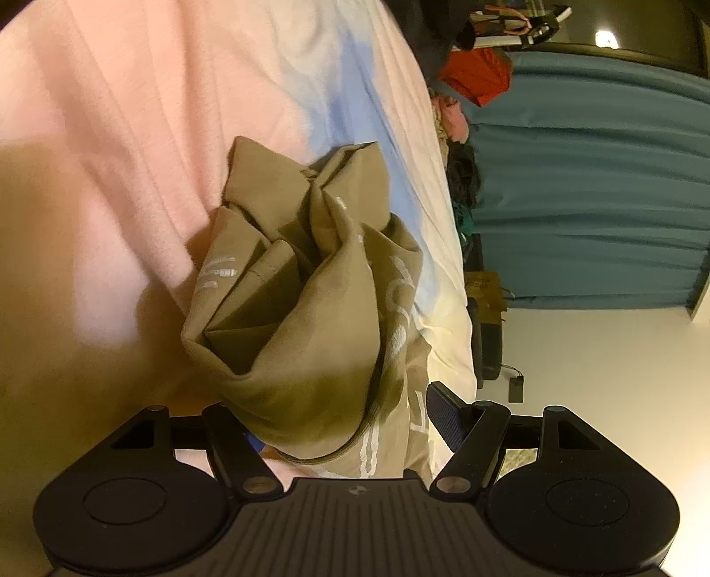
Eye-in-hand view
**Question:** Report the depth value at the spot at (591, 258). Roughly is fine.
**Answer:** 161 cm

